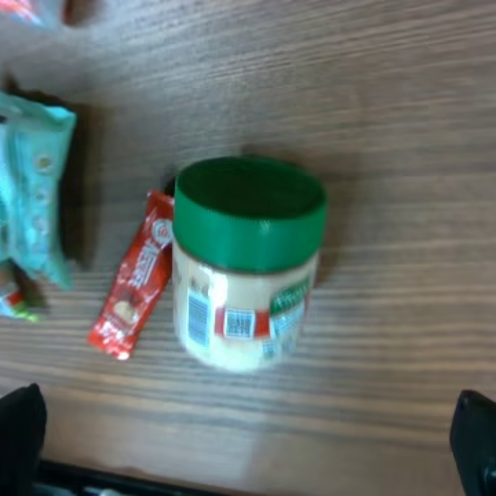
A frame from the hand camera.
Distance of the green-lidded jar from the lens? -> 0.176 m.
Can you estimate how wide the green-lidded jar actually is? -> 0.061 m.
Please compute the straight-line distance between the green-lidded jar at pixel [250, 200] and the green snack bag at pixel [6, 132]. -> 0.141 m.
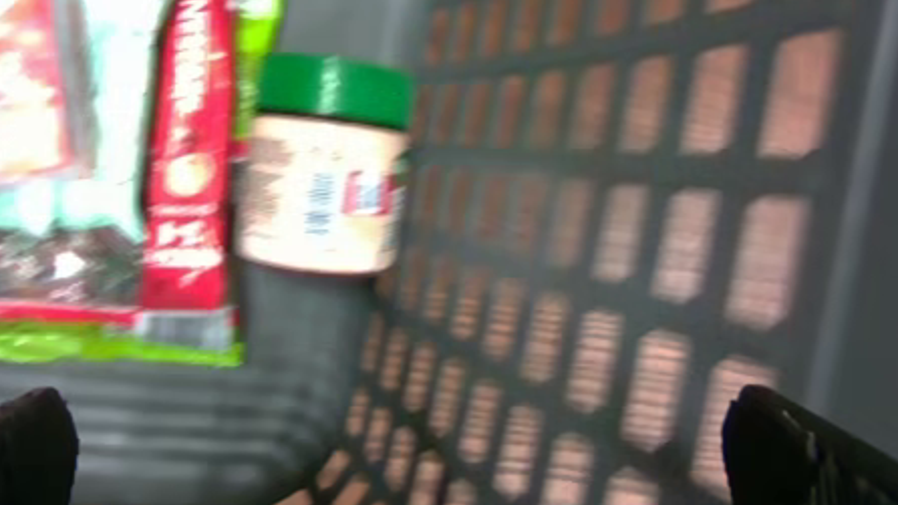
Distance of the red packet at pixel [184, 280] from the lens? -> 0.253 m.
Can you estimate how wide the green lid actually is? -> 0.023 m.
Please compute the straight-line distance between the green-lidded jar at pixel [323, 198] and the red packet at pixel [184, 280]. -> 0.064 m.
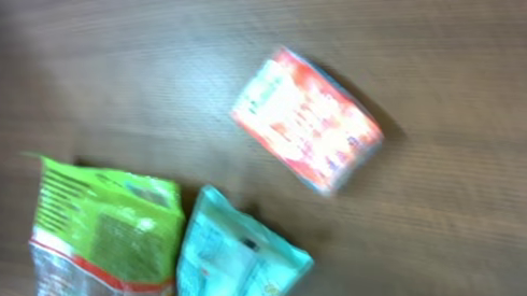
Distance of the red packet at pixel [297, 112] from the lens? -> 0.192 m.
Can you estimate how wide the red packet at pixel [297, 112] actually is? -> 0.051 m.
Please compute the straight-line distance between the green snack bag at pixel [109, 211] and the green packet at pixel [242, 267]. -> 0.114 m.
